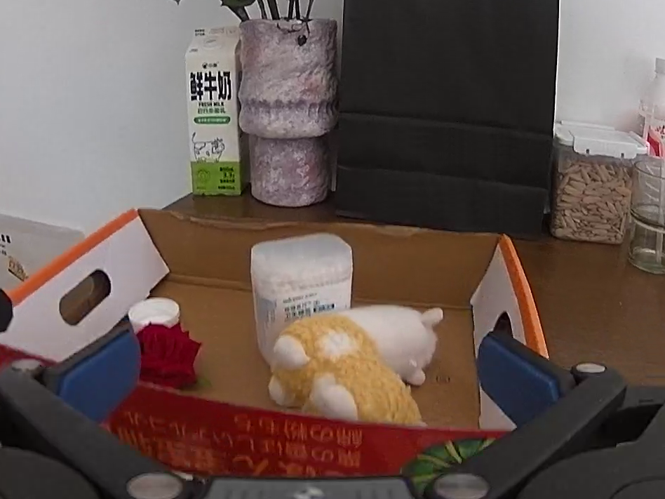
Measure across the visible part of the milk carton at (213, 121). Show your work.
Physical span ≈ 23.8 cm
Opposite edges: (211, 28), (216, 195)
Span in the image = √((216 - 211)² + (195 - 28)²) = 167 px
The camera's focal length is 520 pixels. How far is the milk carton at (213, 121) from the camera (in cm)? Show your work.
Distance from the camera = focal length · physical span / span in the image = 520 · 23.8 / 167 = 74.1 cm
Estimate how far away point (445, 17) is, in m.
0.553
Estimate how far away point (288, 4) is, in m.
0.621
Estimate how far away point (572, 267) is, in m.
0.512
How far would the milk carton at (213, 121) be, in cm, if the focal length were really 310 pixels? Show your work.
Distance from the camera = focal length · physical span / span in the image = 310 · 23.8 / 167 = 44.2 cm
